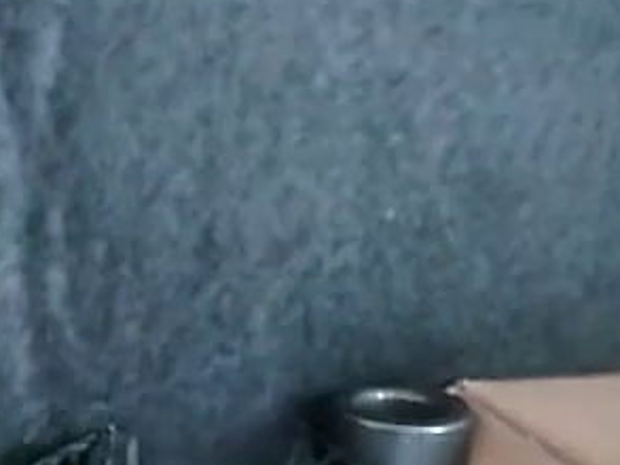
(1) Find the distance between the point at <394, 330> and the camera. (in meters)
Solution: Approx. 0.136 m.
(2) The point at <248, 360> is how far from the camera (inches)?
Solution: Approx. 5.1 in.
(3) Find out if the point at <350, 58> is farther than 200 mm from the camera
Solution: No.
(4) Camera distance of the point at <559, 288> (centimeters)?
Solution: Approx. 14.4 cm.
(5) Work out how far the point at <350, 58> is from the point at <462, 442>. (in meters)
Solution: Approx. 0.050 m.
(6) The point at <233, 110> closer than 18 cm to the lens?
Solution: Yes.
